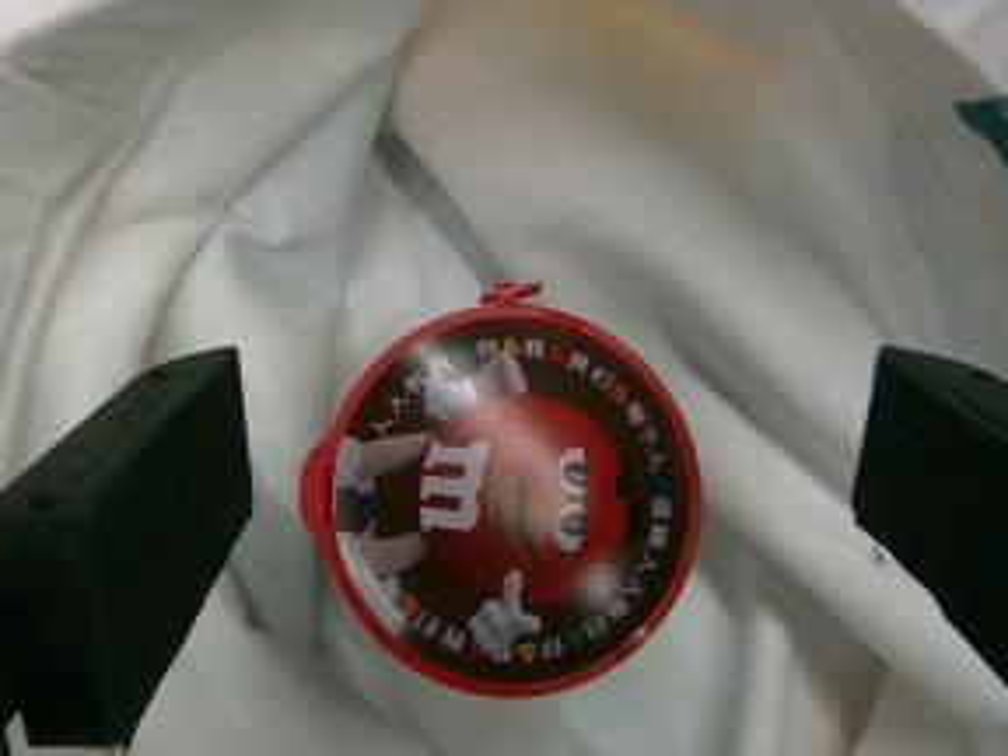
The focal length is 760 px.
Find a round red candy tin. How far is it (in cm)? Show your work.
Position in the image: (502, 481)
Opposite edges: (373, 364), (645, 637)
Apparent span = sqrt((645 - 373)^2 + (637 - 364)^2) = 385 px
True span: about 6.3 cm
Distance from the camera = focal length * true span / apparent span = 760 * 6.3 / 385 = 12.4 cm
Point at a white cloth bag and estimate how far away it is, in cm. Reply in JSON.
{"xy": [628, 113], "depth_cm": 17.1}
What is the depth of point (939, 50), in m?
0.113
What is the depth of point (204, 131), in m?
0.165
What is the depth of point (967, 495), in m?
0.078
